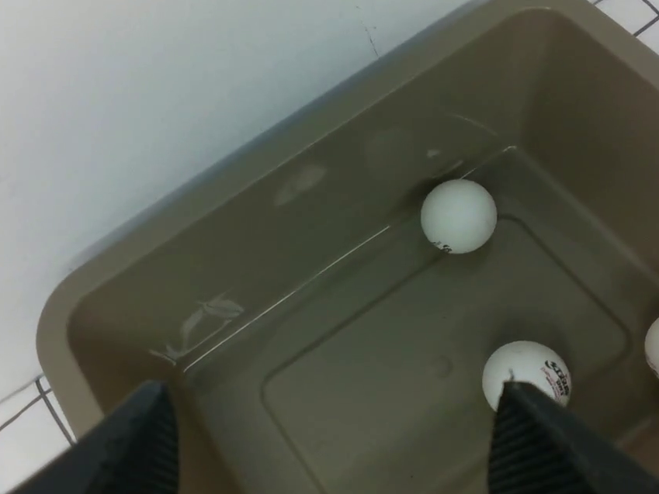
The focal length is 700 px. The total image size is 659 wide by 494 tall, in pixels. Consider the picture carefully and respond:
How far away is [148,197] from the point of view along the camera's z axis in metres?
0.329

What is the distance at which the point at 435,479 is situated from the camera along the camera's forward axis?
1.131ft

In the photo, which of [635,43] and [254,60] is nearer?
[254,60]

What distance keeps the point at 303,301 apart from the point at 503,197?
131 mm

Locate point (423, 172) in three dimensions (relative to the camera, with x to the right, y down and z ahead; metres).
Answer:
(0.053, -0.042, 0.396)

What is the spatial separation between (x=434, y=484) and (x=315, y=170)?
0.539 ft

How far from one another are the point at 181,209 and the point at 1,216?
73 mm

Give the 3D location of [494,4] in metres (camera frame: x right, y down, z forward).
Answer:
(0.080, -0.118, 0.345)

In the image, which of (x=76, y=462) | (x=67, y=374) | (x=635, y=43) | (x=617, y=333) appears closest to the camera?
(x=76, y=462)

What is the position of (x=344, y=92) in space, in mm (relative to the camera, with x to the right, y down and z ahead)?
(7, -73, 332)

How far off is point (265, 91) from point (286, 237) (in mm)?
76

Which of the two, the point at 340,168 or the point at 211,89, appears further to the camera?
the point at 340,168

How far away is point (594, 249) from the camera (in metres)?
0.389

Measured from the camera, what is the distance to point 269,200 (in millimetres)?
330

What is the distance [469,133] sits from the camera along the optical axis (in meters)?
0.396

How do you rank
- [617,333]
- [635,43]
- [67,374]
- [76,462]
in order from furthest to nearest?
[617,333], [635,43], [67,374], [76,462]

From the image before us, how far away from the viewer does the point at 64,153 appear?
0.909ft

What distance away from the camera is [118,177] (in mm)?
307

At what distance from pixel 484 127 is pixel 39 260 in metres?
0.246

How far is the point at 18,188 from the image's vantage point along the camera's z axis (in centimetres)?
27.6

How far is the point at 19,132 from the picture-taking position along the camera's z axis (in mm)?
256

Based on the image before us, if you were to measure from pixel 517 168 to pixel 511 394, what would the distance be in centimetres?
32.6
